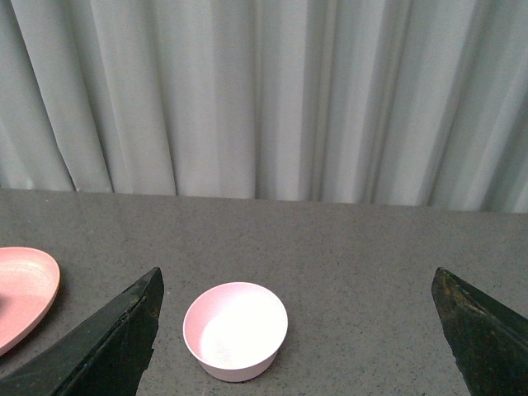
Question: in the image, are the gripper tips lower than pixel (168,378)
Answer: no

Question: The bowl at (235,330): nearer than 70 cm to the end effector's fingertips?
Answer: yes

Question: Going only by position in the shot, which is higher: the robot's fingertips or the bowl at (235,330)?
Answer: the robot's fingertips

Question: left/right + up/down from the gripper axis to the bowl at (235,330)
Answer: left by 4.6 cm, then down by 28.9 cm

